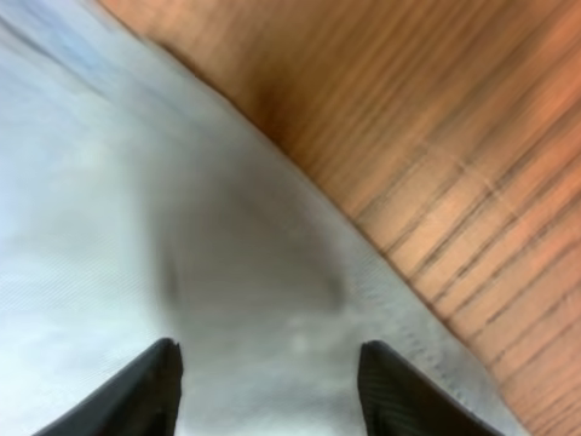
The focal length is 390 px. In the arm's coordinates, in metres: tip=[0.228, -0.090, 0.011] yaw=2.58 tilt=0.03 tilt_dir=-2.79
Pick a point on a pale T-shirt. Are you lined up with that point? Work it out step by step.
Pale T-shirt: pixel (67, 218)
Going straight down, the gripper lands at: (267, 307)
Error right in the picture ≈ -0.053 m
Error up in the picture ≈ 0.028 m
Picture right, in the arm's axes = (cos(yaw), sin(yaw)) = (cos(2.58), sin(2.58)) = (-0.846, 0.533)
Picture up, in the arm's axes = (-sin(yaw), cos(yaw)) = (-0.533, -0.846)
Move = error right × picture right + error up × picture up = -0.053 × (-0.846, 0.533) + 0.028 × (-0.533, -0.846) = (0.030, -0.052) m
Target = tip + move = (0.228, -0.090) + (0.030, -0.052) = (0.258, -0.142) m
Length of the move = √(0.030² + (-0.052)²) = 0.060 m
Lined up (within 0.02 m)? 0.060 ≥ 0.02, so no
